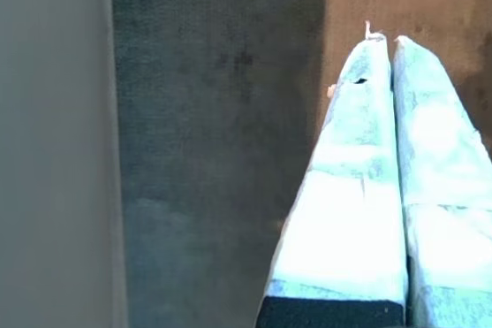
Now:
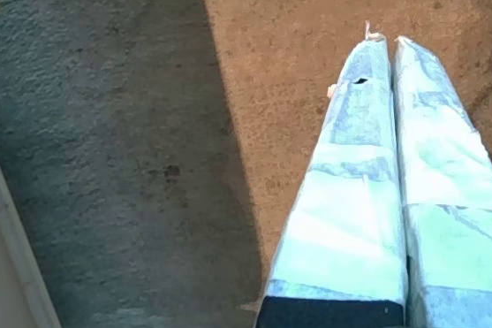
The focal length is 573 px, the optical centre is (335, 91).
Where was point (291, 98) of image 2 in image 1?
[393, 8]
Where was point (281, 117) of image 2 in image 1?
[376, 25]
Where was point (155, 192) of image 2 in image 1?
[218, 77]
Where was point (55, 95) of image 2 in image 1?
out of view
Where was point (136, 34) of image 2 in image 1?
out of view
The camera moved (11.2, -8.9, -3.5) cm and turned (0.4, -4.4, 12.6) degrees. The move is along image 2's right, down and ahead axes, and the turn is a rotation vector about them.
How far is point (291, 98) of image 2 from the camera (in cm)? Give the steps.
Same point in image 1: (393, 8)
Lens distortion: small
Corrected for the turn = (393, 8) rotated by (-0.4, 4.4, -12.6) degrees = (418, -4)
Disparity in x = 418 - 291 = 127 px
Pixels from centre = 418 - 335 = 83 px
Depth = (focal length * move right - pixels from centre * move ahead) / disparity = (573 * 11.2 - 83 * (-3.5)) / 127 = (6417.6 - (-290.5)) / 127 = 6708.1 / 127 = 52.8 cm
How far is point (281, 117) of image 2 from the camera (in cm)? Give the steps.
Same point in image 1: (376, 25)
Lens distortion: small
Corrected for the turn = (376, 25) rotated by (-0.4, 4.4, -12.6) degrees = (405, 16)
Disparity in x = 405 - 281 = 124 px
Pixels from centre = 405 - 335 = 70 px
Depth = (focal length * move right - pixels from centre * move ahead) / disparity = (573 * 11.2 - 70 * (-3.5)) / 124 = (6417.6 - (-245)) / 124 = 6662.6 / 124 = 53.7 cm
